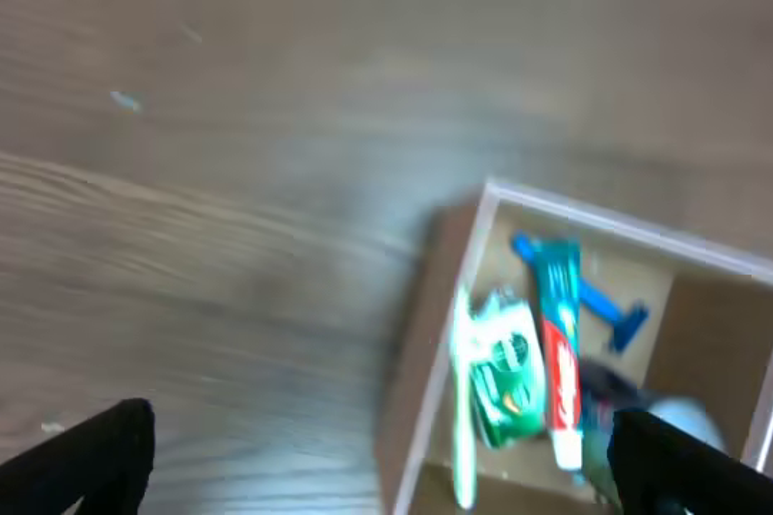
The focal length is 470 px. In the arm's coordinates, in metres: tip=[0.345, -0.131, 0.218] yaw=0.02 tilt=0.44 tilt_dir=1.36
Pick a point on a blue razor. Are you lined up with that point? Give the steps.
Blue razor: pixel (613, 311)
Going straight down, the gripper lands at: (349, 297)
Offset right in the picture: about 0.190 m
Offset up in the picture: about -0.009 m
Picture right, in the arm's axes = (cos(yaw), sin(yaw)) = (cos(0.02), sin(0.02)) = (1.000, 0.020)
Picture up, in the arm's axes = (-sin(yaw), cos(yaw)) = (-0.020, 1.000)
Move = offset right * picture right + offset up * picture up = 0.190 * (1.000, 0.020) + (-0.009) * (-0.020, 1.000) = (0.190, -0.005) m
New position = tip + move = (0.345, -0.131) + (0.190, -0.005) = (0.535, -0.136) m
Distance to move = sqrt(0.190^2 + (-0.005)^2) = 0.190 m
Lined up (within 0.02 m)? 0.190 >= 0.02, so no
